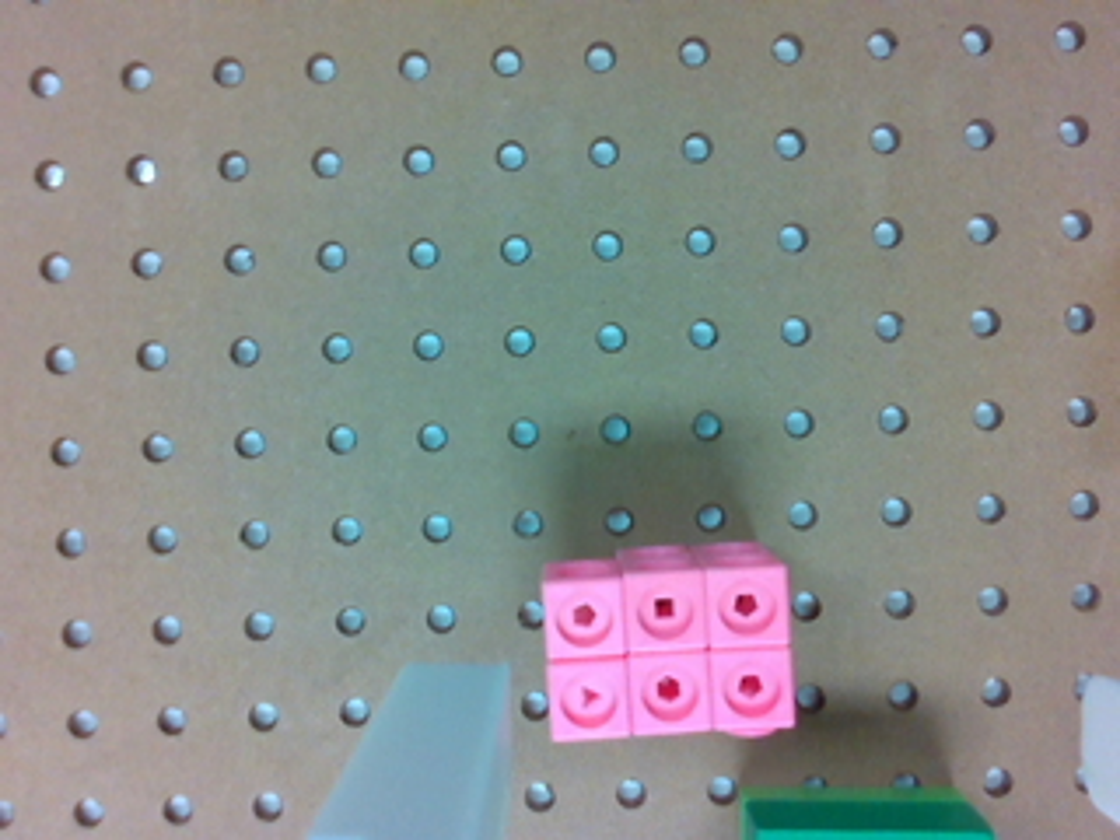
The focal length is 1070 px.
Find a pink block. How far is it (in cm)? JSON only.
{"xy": [589, 698], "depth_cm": 25.4}
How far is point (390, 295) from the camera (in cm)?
28.8
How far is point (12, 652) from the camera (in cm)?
29.2
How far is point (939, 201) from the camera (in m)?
0.286
